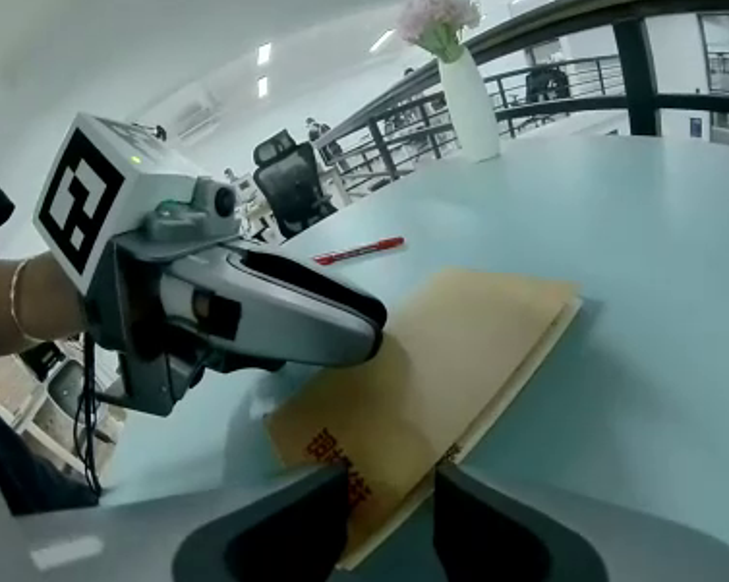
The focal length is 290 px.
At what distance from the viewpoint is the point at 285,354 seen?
12.0 centimetres

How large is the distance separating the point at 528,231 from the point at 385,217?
22.9cm

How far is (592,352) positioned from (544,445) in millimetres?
59

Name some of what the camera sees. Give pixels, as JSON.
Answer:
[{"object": "envelope", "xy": [453, 352]}]

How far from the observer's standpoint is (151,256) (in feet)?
0.35

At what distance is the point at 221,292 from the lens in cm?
11.5

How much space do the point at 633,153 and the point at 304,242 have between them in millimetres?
516

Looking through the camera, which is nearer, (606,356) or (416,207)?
(606,356)

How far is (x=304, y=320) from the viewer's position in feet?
0.39

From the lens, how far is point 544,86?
359.2 cm

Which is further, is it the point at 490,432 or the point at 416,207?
the point at 416,207

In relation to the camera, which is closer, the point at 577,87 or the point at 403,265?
the point at 403,265

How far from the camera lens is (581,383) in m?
0.11

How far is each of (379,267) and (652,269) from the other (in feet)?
0.77

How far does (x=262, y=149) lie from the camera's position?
205.1cm

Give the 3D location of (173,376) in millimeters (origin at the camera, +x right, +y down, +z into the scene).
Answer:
(-103, 43, 140)

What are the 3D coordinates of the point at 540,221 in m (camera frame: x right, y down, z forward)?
(0.164, -0.069, 0.250)

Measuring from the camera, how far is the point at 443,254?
0.27 m
